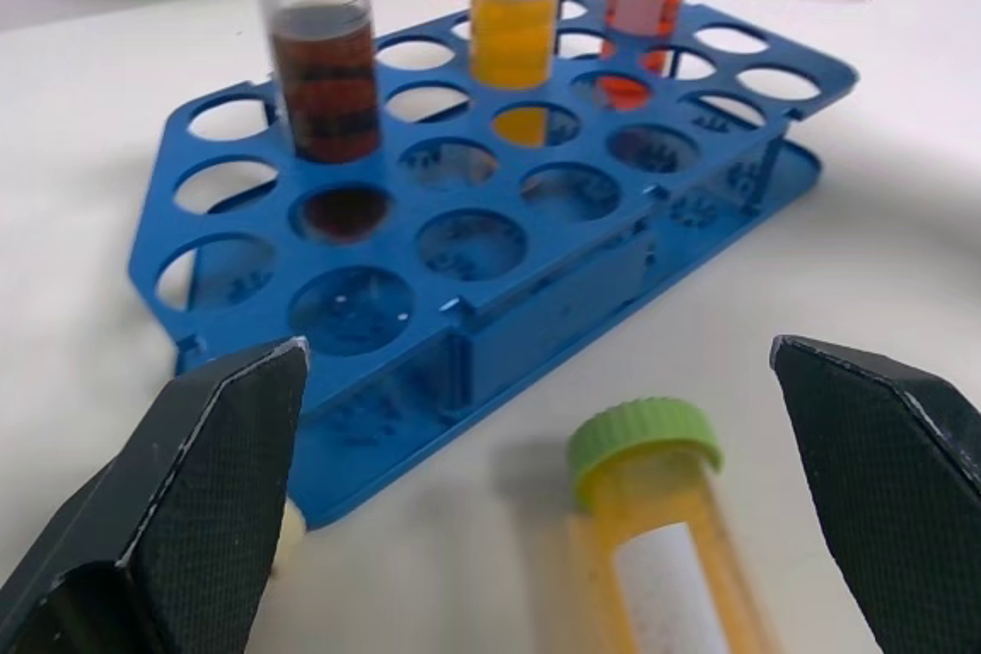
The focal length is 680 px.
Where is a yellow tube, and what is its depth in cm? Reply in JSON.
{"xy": [681, 624], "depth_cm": 12.5}
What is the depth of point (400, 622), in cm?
14.5
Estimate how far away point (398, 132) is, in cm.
20.7
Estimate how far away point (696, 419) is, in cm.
15.6
